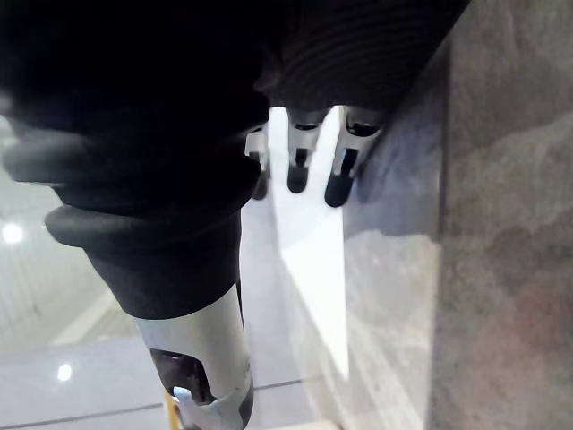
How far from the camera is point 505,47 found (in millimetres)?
76

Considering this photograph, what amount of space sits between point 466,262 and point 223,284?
0.085 meters

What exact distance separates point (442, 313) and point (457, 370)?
0.028 metres

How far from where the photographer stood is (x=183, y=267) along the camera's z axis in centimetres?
6.3

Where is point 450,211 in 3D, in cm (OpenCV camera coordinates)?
(5.7, -0.5, 9.2)

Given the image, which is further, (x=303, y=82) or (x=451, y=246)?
(x=451, y=246)

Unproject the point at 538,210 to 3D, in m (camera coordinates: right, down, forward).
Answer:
(0.083, -0.005, 0.088)

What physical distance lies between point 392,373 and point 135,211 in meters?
0.141

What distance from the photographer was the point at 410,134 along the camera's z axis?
0.096 m

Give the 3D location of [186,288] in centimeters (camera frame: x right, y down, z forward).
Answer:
(-2.4, 1.5, 6.6)

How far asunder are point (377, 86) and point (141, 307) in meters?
0.082

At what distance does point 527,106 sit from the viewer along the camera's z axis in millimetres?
80

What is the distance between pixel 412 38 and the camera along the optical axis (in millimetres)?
55

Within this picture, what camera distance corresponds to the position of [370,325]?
14.9cm

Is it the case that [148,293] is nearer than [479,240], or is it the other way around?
[148,293]

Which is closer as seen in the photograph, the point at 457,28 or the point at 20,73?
the point at 20,73

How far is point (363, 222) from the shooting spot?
141 mm

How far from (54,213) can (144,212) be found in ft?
0.064

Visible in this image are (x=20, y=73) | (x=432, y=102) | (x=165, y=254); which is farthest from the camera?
(x=432, y=102)

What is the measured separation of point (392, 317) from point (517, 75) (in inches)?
3.99

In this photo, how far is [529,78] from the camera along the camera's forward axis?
0.254ft

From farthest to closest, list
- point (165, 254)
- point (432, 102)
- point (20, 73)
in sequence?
1. point (432, 102)
2. point (165, 254)
3. point (20, 73)

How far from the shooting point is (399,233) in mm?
112
